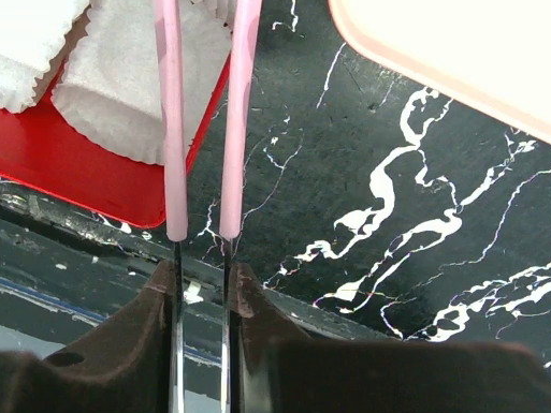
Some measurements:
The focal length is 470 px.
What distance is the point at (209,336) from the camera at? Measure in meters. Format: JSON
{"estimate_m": 0.353}
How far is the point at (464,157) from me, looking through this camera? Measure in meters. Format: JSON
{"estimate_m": 0.245}
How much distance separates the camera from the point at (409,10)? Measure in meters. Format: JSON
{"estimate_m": 0.197}
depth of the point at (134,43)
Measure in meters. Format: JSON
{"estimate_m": 0.201}
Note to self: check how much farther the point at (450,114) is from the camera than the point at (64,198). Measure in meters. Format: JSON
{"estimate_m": 0.044}
